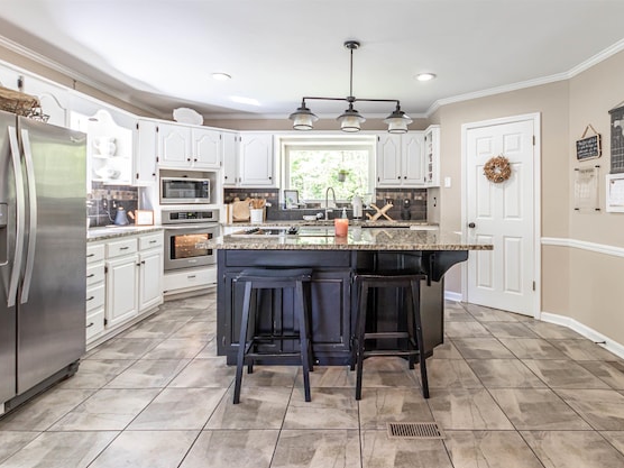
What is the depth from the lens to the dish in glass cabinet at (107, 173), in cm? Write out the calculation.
Edges: (94, 173), (121, 173)
Physical size across the line of sight ≈ 29.0 cm
Apparent size = 121 − 94 = 27 px
Focal length ≈ 400 px
Distance from the camera = focal length × physical size ÷ apparent size = 400 × 29.0 ÷ 27 = 429.6 cm
